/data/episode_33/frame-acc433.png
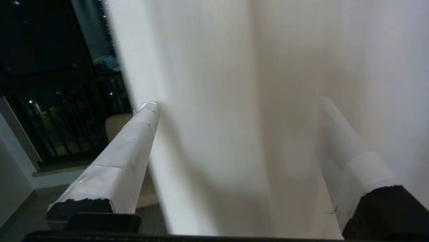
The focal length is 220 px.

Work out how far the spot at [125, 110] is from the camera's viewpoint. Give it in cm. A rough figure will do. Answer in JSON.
{"estimate_cm": 215}
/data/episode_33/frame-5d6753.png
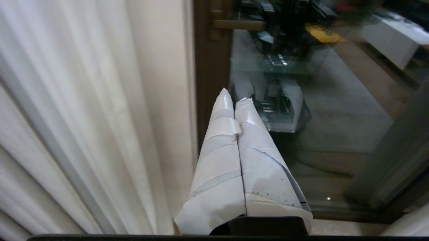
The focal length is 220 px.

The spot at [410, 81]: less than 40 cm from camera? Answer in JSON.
{"estimate": false}
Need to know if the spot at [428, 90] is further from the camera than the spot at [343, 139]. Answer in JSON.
{"estimate": false}
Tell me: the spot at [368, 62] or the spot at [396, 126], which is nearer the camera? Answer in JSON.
{"estimate": "spot at [368, 62]"}
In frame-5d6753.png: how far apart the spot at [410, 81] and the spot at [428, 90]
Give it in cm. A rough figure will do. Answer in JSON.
{"estimate_cm": 5}
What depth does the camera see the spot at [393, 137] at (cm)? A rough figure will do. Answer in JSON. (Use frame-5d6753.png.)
{"estimate_cm": 76}
